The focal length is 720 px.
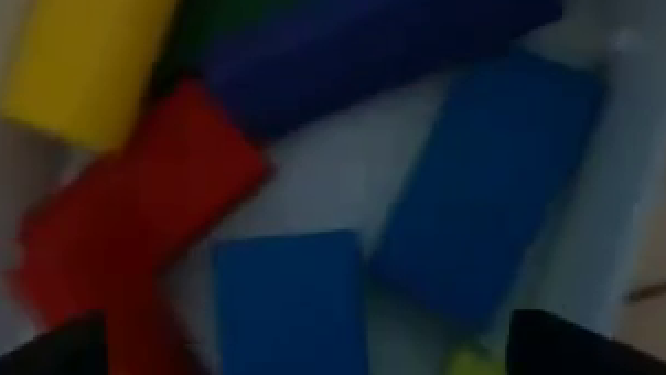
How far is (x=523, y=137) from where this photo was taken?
0.530 feet

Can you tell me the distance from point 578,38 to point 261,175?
0.080 meters

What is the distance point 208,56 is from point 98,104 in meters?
0.027

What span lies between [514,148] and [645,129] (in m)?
0.036

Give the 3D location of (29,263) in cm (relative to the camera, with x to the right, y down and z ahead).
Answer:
(-6.9, 1.7, 15.6)

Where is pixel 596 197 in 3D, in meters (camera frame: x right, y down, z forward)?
(0.051, 0.002, 0.147)

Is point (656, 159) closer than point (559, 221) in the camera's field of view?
Yes

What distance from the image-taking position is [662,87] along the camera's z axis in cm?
12.8

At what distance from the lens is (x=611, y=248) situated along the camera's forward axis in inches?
4.91

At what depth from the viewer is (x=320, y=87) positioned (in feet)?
0.519

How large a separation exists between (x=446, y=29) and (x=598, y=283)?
62mm

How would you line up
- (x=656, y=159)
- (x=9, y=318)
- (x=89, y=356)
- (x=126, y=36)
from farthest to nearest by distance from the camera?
1. (x=9, y=318)
2. (x=126, y=36)
3. (x=656, y=159)
4. (x=89, y=356)

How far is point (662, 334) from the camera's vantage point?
17.2 cm

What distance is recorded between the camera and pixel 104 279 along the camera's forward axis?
0.506 ft

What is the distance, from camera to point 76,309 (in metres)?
0.147

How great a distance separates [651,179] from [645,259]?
6.0 centimetres

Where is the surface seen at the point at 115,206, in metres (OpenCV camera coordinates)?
(-0.050, 0.004, 0.161)

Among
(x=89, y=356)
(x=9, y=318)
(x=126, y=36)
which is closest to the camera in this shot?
(x=89, y=356)

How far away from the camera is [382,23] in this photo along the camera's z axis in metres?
0.152

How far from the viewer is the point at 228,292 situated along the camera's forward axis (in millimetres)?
141

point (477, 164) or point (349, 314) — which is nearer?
point (349, 314)

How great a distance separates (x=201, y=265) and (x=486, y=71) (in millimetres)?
81

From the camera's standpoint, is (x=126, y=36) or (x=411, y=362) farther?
(x=411, y=362)
